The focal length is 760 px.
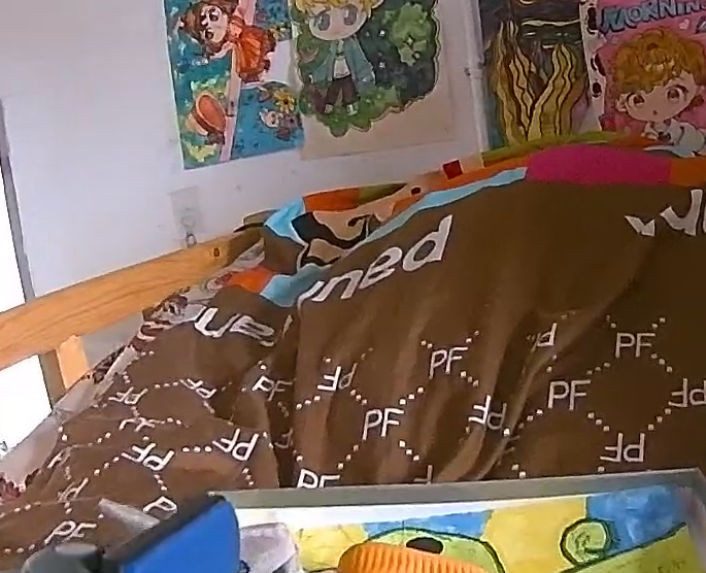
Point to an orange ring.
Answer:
[418,572]

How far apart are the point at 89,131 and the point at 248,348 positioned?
81.1 cm

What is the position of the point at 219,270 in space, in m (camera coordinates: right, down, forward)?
(-0.189, -0.023, 1.066)

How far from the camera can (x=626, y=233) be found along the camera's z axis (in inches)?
25.89

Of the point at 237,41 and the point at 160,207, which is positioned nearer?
the point at 237,41

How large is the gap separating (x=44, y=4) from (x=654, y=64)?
3.794ft

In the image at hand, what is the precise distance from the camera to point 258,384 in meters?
0.688

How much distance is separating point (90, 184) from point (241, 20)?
0.445m

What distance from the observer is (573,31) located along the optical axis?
1.029 metres

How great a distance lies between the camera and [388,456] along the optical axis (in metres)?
0.570

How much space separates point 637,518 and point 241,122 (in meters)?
0.986

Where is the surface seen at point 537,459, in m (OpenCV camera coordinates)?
(0.132, 0.125, 0.532)

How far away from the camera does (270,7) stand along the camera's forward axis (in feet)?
3.956

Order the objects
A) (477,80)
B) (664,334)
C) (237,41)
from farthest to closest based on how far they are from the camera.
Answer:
(237,41) > (477,80) > (664,334)

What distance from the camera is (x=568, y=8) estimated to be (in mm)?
1027

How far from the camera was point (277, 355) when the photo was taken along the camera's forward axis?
72.8 centimetres

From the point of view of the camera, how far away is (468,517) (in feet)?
1.609

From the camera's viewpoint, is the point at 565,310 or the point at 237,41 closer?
the point at 565,310
